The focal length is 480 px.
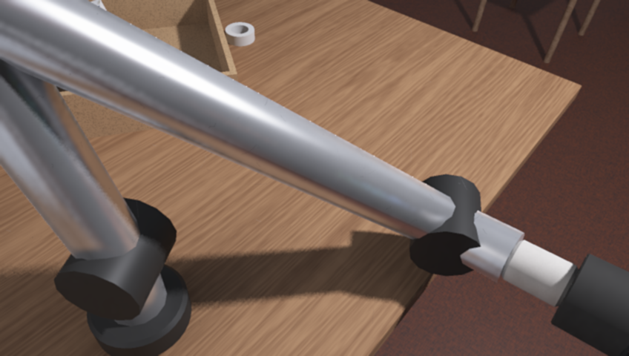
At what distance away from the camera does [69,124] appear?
31.9cm

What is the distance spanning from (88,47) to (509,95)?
69.2cm

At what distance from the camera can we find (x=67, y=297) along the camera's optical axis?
15.85 inches

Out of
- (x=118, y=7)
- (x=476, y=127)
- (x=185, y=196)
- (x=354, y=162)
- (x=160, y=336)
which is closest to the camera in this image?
(x=354, y=162)

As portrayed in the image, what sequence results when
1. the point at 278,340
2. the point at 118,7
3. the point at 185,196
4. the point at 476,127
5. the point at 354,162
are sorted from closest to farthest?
the point at 354,162 → the point at 278,340 → the point at 185,196 → the point at 476,127 → the point at 118,7

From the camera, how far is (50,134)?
0.31 metres

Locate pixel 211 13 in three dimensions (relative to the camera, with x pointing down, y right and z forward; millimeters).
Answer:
(-281, -177, 825)

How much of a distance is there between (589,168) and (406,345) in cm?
100.2

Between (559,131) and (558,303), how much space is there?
1.62 m

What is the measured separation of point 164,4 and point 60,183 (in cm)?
63.8

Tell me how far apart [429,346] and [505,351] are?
19.4 cm

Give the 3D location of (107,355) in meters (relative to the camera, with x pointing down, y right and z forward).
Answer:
(0.171, -0.199, 0.463)

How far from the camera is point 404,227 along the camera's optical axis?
0.45 metres

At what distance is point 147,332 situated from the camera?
0.44 meters

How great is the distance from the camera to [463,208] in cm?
47.3

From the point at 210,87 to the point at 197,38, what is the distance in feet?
2.00

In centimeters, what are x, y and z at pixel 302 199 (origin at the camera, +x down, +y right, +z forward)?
(2.8, -1.6, 61.4)

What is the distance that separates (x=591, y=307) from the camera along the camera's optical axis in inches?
15.75

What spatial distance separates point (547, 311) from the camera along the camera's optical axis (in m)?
1.30

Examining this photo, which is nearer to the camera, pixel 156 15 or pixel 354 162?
pixel 354 162

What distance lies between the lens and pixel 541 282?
17.09 inches

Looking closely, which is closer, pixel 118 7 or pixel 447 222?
pixel 447 222
